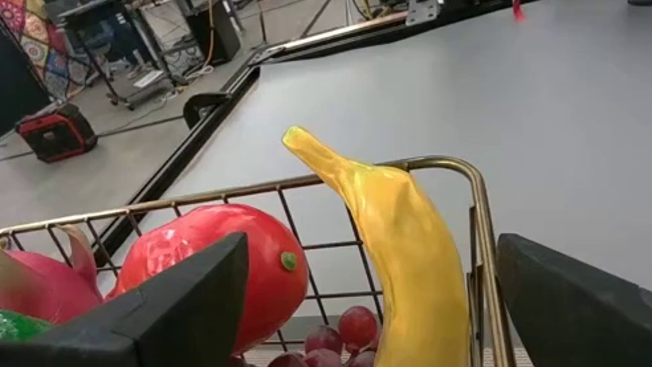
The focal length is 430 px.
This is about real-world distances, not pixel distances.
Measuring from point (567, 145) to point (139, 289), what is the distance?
331 mm

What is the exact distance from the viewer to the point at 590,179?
28.8 cm

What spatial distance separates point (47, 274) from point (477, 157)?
304mm

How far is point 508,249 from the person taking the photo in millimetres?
99

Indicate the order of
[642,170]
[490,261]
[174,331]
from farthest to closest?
[642,170]
[490,261]
[174,331]

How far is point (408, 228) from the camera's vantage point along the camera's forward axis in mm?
154

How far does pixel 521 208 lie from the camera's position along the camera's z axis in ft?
0.950

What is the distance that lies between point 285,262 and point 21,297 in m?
0.112

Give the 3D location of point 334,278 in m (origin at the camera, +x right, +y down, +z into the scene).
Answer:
(0.006, 0.067, 0.301)

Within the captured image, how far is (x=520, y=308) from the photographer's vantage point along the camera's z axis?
9.4 cm

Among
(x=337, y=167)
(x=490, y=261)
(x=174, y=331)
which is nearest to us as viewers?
(x=174, y=331)

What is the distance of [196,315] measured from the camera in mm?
76

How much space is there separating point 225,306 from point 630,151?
31.4cm

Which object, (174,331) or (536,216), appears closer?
(174,331)

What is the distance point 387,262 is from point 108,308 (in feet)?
0.347

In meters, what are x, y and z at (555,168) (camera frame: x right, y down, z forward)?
(0.167, -0.011, 0.307)

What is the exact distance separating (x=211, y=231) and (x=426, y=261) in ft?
0.265

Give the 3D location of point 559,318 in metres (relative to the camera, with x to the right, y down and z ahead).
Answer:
(0.045, 0.026, 0.081)

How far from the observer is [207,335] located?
8.1cm

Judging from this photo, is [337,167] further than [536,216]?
No

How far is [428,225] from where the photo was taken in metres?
0.155

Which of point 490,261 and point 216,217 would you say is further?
point 216,217

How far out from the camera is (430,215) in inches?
6.23
